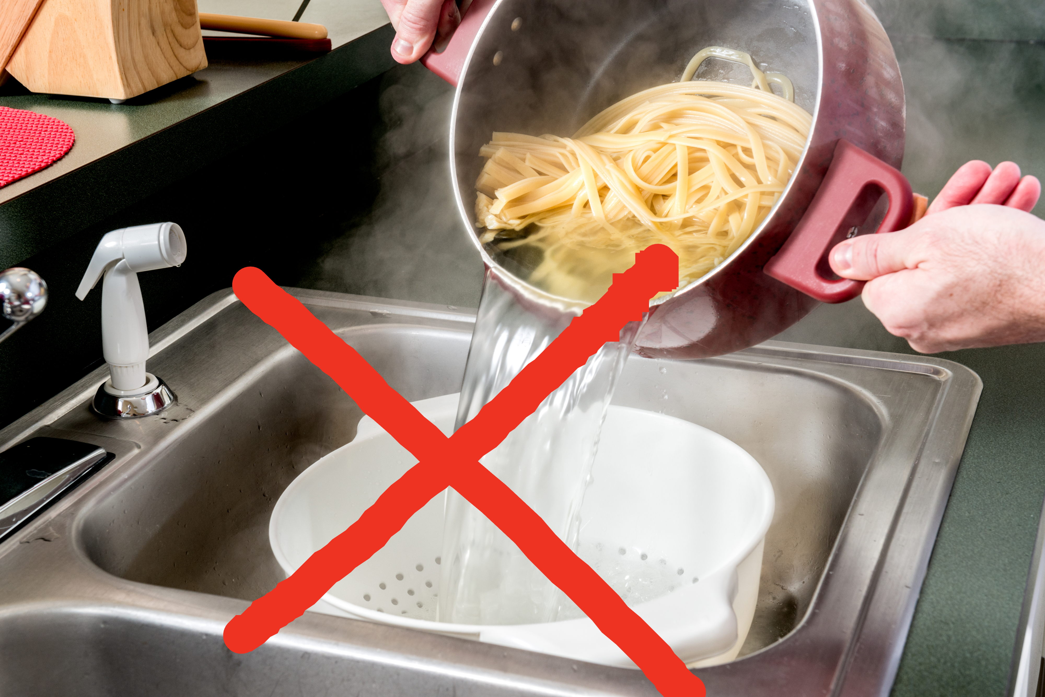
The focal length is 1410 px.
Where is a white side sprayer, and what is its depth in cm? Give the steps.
Position in the image: (131, 314)
Edge pixels: (125, 416), (135, 226)
Apparent span = √((135 − 125)² + (416 − 226)²) = 190 px
Actual span ≈ 11.5 cm
Distance from the camera = focal length × actual span ÷ apparent span = 1410 × 11.5 ÷ 190 = 85.3 cm
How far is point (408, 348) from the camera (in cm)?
104.8
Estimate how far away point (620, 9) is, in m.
0.89
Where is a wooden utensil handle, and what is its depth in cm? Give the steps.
Position in the image: (261, 26)
Edge pixels: (200, 20), (325, 32)
Apparent span = √((325 − 200)² + (32 − 20)²) = 126 px
Actual span ≈ 9.4 cm
Distance from the camera = focal length × actual span ÷ apparent span = 1410 × 9.4 ÷ 126 = 105.2 cm
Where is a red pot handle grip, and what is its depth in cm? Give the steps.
Position in the image: (832, 217)
Edge pixels: (794, 286), (880, 161)
Apparent span = √((880 − 794)² + (286 − 161)²) = 152 px
Actual span ≈ 7.7 cm
Distance from the camera = focal length × actual span ÷ apparent span = 1410 × 7.7 ÷ 152 = 71.4 cm
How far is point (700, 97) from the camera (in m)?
0.87
